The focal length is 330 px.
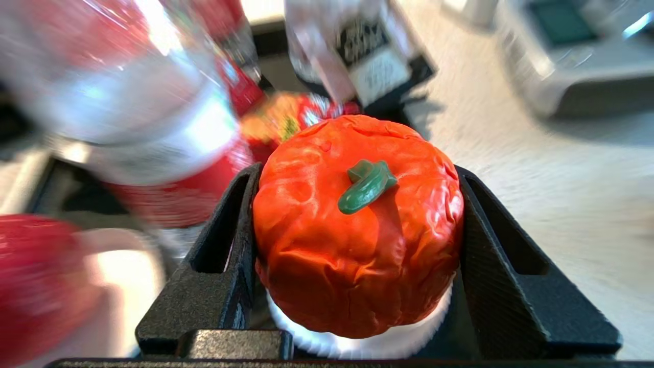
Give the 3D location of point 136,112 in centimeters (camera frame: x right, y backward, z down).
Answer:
(-6.6, -11.4, -2.5)

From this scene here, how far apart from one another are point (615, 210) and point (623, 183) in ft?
0.089

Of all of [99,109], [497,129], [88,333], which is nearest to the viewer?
[99,109]

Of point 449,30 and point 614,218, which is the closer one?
point 614,218

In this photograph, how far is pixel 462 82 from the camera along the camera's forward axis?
1.035 ft

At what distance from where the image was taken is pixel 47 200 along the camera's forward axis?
272 mm

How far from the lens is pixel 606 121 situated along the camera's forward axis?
269mm

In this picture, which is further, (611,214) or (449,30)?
(449,30)

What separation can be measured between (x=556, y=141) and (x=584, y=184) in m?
0.043

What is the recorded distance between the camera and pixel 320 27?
0.930 feet

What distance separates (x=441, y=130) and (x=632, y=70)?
0.137 metres

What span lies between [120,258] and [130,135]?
0.150 metres

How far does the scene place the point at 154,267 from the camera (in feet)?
0.741

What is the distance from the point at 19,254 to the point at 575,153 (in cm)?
36.6

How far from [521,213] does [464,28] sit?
246mm

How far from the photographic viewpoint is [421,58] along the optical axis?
0.946 feet

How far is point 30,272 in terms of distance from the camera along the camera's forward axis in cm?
17.1

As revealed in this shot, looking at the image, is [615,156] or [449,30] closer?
[615,156]

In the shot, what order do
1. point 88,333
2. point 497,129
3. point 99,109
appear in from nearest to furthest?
point 99,109, point 88,333, point 497,129

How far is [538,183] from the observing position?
0.238 m

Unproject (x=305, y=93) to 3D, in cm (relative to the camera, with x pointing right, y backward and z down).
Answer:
(-2.1, -32.1, -8.9)

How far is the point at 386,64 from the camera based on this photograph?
28.3 cm

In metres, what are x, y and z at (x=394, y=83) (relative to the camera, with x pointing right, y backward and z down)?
(0.057, -0.283, -0.087)
